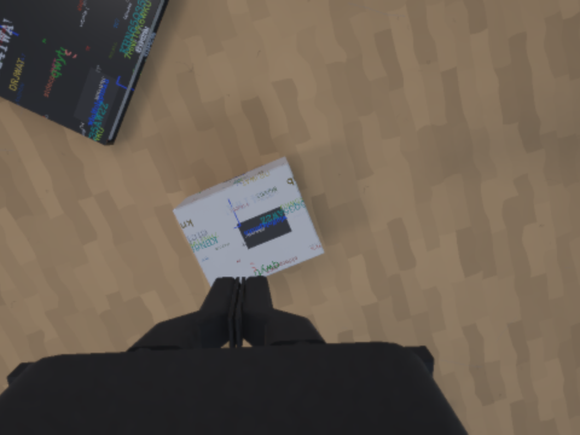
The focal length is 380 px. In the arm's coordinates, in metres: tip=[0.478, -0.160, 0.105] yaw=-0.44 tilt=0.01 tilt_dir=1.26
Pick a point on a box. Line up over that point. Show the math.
Box: at (249, 224)
Where the gripper would land: (251, 231)
Error right in the picture: about -0.001 m
Error up in the picture: about 0.004 m
Picture right, in the arm's axes = (cos(yaw), sin(yaw)) = (cos(-0.44), sin(-0.44)) = (0.905, -0.426)
Picture up, in the arm's axes = (-sin(yaw), cos(yaw)) = (0.426, 0.905)
Move = error right * picture right + error up * picture up = -0.001 * (0.905, -0.426) + 0.004 * (0.426, 0.905) = (0.001, 0.004) m
New position = tip + move = (0.478, -0.160) + (0.001, 0.004) = (0.479, -0.156) m
Distance to move = sqrt(0.001^2 + 0.004^2) = 0.004 m
Lined up before moving (within 0.02 m)? 0.004 < 0.02, so yes
